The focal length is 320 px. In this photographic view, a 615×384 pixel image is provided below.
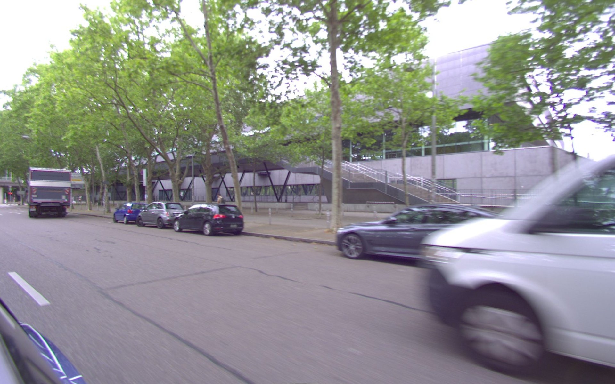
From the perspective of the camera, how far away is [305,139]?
994 inches

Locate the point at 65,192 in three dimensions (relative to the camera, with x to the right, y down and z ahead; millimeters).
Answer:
(-18455, 93, 24813)

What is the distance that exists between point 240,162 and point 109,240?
1125 inches

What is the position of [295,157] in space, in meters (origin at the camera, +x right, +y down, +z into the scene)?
(-0.67, -2.92, 28.55)

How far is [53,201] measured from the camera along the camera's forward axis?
966 inches

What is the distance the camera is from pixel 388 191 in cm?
2625

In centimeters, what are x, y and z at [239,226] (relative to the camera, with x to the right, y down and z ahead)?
(-283, 151, 1418)

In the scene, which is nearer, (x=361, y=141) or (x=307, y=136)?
(x=307, y=136)

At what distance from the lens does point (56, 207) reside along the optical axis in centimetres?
2499

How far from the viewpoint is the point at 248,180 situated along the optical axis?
190 ft

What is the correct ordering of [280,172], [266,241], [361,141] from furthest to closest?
[280,172], [361,141], [266,241]

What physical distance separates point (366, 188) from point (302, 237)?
52.6ft

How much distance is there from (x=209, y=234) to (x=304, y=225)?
5.53m

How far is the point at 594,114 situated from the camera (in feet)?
45.5

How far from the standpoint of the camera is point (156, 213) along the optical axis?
1759 cm

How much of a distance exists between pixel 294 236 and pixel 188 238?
4.28 m

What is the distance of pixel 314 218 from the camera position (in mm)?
21624

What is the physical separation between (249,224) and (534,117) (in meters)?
16.1

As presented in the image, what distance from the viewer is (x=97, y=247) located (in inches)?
387

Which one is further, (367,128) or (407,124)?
(407,124)

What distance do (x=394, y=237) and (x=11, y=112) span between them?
40.5 meters

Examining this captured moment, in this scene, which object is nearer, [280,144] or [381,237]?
[381,237]

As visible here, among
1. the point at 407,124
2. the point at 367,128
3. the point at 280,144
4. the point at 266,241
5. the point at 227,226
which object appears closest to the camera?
the point at 266,241
